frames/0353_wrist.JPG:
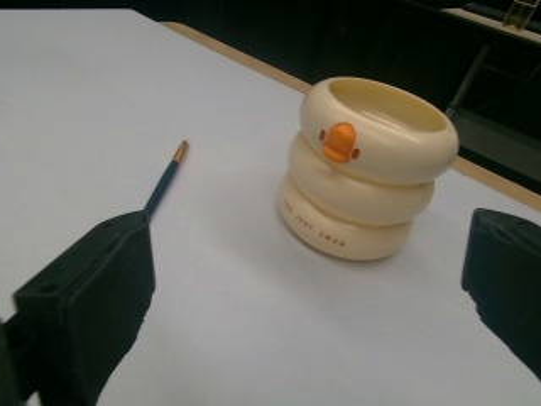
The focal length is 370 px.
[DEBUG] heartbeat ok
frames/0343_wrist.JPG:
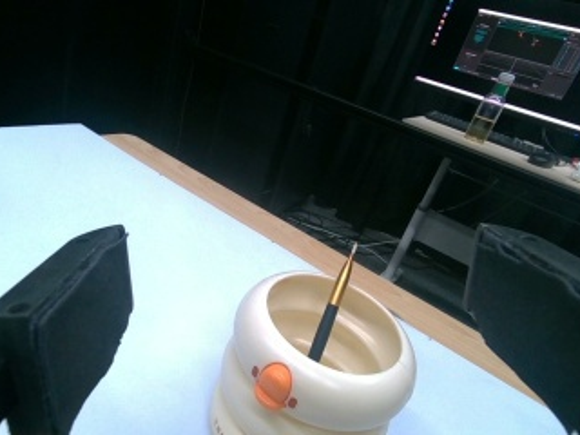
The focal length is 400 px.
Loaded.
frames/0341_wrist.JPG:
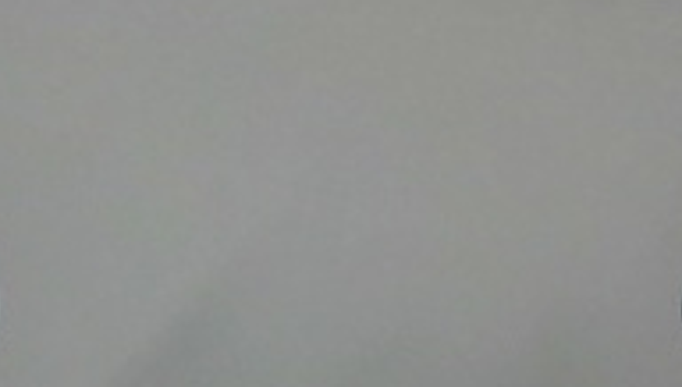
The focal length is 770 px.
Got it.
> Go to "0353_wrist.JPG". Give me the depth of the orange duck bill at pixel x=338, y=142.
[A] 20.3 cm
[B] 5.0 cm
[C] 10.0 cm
[A] 20.3 cm
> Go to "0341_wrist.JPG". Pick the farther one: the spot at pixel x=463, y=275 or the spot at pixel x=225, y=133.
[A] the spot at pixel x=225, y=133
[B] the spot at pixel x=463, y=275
[A] the spot at pixel x=225, y=133
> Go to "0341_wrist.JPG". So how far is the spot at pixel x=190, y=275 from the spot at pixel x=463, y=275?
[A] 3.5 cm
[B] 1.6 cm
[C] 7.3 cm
[C] 7.3 cm
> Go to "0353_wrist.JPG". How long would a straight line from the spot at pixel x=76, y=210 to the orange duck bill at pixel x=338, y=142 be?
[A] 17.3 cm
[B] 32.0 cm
[A] 17.3 cm
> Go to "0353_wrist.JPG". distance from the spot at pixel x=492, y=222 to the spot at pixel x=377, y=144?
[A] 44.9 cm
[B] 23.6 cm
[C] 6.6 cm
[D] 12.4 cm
[D] 12.4 cm
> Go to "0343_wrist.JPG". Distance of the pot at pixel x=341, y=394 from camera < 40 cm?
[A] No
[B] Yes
[B] Yes
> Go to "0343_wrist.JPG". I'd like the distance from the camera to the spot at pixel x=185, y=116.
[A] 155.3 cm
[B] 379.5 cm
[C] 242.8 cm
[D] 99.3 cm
[A] 155.3 cm
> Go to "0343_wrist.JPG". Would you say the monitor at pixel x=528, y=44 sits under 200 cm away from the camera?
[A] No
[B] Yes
[B] Yes
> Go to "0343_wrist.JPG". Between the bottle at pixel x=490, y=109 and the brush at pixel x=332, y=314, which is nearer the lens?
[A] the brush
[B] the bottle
[A] the brush
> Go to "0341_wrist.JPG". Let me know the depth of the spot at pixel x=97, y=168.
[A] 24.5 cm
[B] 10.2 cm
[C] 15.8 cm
[A] 24.5 cm
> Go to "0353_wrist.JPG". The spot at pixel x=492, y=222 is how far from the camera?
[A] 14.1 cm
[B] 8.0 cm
[B] 8.0 cm
